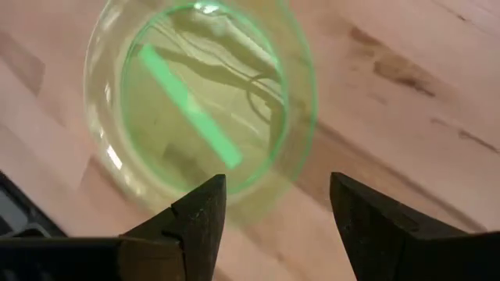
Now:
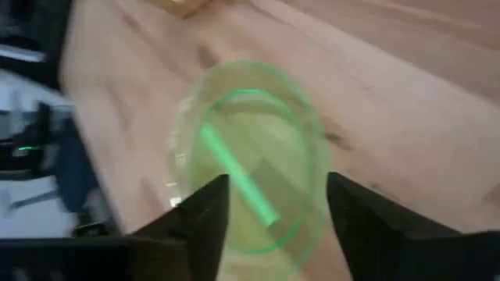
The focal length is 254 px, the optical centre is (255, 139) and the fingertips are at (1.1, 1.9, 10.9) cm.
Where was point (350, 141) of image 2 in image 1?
[434, 87]
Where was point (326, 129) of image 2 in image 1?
[403, 72]
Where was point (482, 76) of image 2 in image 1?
out of view
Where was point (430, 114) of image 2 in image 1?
out of view
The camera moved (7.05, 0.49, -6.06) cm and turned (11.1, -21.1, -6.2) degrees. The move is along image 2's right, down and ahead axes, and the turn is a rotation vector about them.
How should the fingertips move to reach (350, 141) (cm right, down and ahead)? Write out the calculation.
Match in image 1: (434, 87)
Lens distortion: small
Without the rotation = (434, 87) rotated by (-11.1, 21.1, 6.2) degrees = (634, 160)
Disparity in x = 634 - 350 = 284 px
Pixels from centre = 634 - 255 = 379 px
Depth = (focal length * move right - pixels from centre * move ahead) / disparity = (254 * 7.05 - 379 * (-6.06)) / 284 = (1790.7 - (-2296.74)) / 284 = 4087.44 / 284 = 14.4 cm
Right of the camera = (x - centre x) * depth / focal length = (350 - 255) * 14.4 / 254 = 5.4 cm
Down from the camera = (y - centre y) * depth / focal length = (141 - 139) * 14.4 / 254 = 0.1 cm
Offset = (right, down, depth) - fingertips = (5.4, 0.1, 14.4) - (1.1, 1.9, 10.9) = (4.3, -1.8, 3.5) cm
Between the fingers? no
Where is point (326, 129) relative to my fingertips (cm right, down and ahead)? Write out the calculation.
Match in image 1: (403, 72)
Lens distortion: small
Without the rotation = (403, 72) rotated by (-11.1, 21.1, 6.2) degrees = (570, 136)
Disparity in x = 570 - 326 = 244 px
Pixels from centre = 570 - 255 = 315 px
Depth = (focal length * move right - pixels from centre * move ahead) / disparity = (254 * 7.05 - 315 * (-6.06)) / 244 = (1790.7 - (-1908.9)) / 244 = 3699.6 / 244 = 15.2 cm
Right of the camera = (x - centre x) * depth / focal length = (326 - 255) * 15.2 / 254 = 4.2 cm
Down from the camera = (y - centre y) * depth / focal length = (129 - 139) * 15.2 / 254 = -0.6 cm
Offset = (right, down, depth) - fingertips = (4.2, -0.6, 15.2) - (1.1, 1.9, 10.9) = (3.1, -2.5, 4.3) cm
Between the fingers? no
